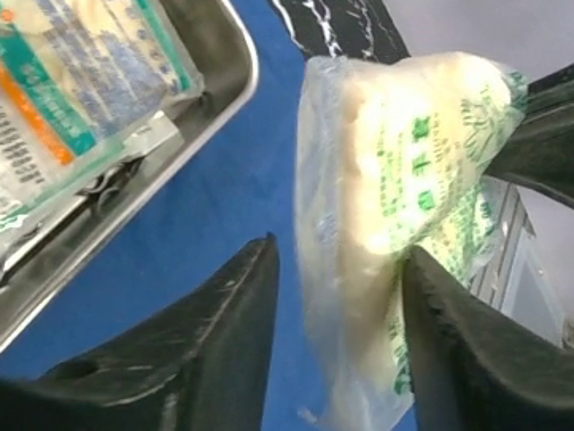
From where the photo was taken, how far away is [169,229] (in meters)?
0.350

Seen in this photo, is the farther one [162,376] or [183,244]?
[183,244]

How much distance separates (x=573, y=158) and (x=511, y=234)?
22.79 inches

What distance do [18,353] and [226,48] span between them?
19.3 cm

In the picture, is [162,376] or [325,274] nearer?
[162,376]

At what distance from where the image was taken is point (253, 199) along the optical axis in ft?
1.317

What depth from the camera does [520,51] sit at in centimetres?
61.4

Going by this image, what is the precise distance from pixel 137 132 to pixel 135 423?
0.961 feet

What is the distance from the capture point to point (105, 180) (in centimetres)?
32.3

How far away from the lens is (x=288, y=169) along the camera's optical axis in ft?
1.417

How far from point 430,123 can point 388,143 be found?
0.016 meters

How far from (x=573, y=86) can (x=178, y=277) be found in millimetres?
235

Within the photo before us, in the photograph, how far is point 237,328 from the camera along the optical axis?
0.097m

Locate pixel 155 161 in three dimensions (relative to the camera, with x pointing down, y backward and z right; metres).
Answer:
(-0.029, -0.331, -0.068)

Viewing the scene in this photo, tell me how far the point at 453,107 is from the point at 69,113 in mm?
203

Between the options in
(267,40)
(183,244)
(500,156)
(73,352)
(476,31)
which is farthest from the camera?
(476,31)

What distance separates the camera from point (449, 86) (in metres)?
0.154

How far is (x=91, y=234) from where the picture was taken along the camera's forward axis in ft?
0.908

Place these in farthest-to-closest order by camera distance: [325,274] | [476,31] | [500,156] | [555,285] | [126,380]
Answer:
[555,285], [476,31], [500,156], [325,274], [126,380]

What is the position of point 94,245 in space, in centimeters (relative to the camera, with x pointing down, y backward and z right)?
(1.2, -27.2, -8.1)

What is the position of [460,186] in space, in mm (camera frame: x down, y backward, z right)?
(-7, -160, 45)

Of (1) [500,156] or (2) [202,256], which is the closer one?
(1) [500,156]

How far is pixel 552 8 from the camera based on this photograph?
0.572m
